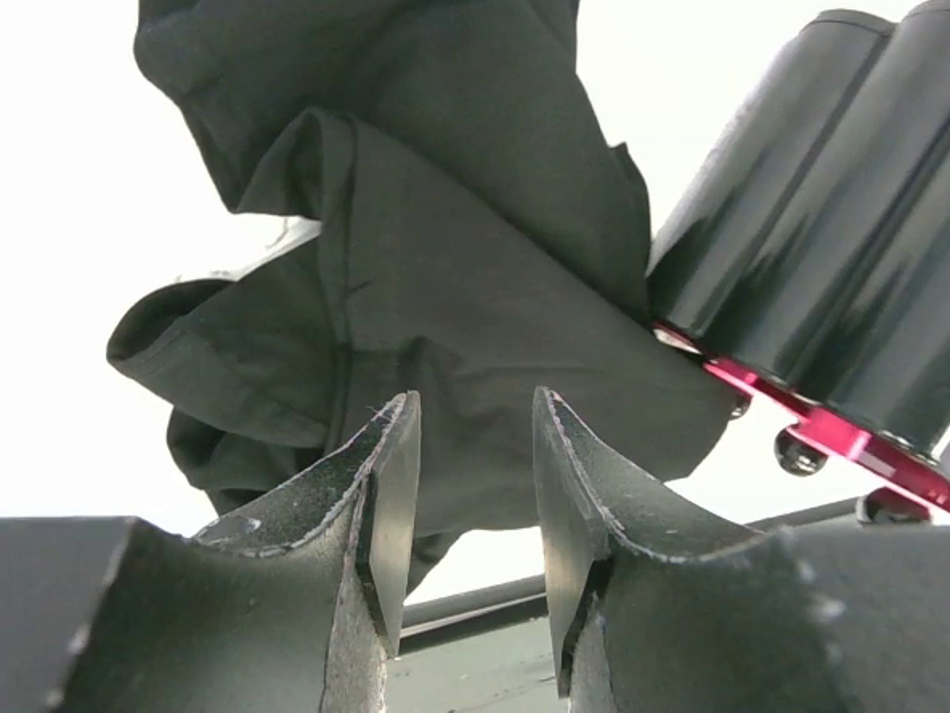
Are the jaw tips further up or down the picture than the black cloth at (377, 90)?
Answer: down
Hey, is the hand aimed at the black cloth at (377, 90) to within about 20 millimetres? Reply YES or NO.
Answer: NO
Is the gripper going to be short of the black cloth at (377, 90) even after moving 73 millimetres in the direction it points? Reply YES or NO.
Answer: YES
